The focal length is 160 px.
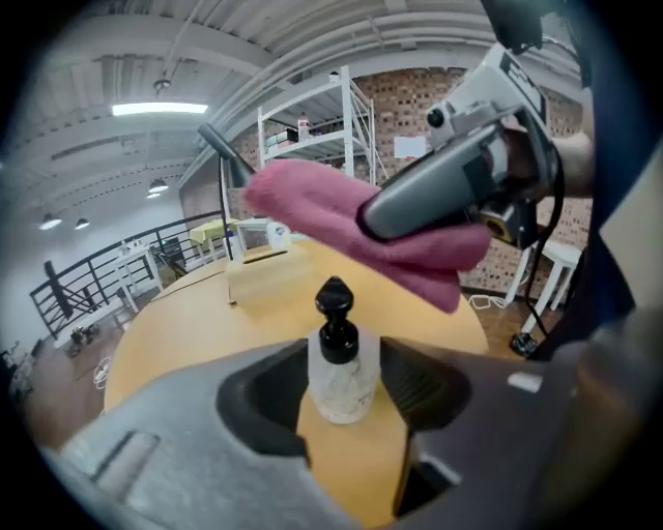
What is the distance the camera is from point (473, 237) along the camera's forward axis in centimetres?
8.1

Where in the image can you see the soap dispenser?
(339,374)

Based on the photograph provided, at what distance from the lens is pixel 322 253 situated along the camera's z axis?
653mm

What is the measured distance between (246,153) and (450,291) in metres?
3.261

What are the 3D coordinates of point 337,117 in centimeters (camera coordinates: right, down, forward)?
(-1.7, -153.7, 130.6)

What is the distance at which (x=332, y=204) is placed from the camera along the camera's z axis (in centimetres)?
9.6

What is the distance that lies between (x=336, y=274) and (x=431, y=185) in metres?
0.409

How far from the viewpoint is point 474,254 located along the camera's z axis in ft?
0.274

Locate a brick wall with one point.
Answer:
[399,97]

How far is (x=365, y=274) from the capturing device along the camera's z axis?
0.464 metres

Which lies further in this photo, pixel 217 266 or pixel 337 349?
pixel 217 266

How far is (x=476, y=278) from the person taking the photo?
129.8 centimetres

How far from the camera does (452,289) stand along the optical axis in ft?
0.304

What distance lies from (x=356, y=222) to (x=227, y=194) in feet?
12.231

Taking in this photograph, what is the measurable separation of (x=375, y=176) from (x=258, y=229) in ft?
4.867

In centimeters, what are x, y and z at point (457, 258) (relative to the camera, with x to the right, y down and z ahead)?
(7.8, -0.2, 8.8)

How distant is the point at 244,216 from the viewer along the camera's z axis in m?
2.689

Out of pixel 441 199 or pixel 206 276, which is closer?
pixel 441 199

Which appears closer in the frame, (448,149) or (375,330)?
(448,149)
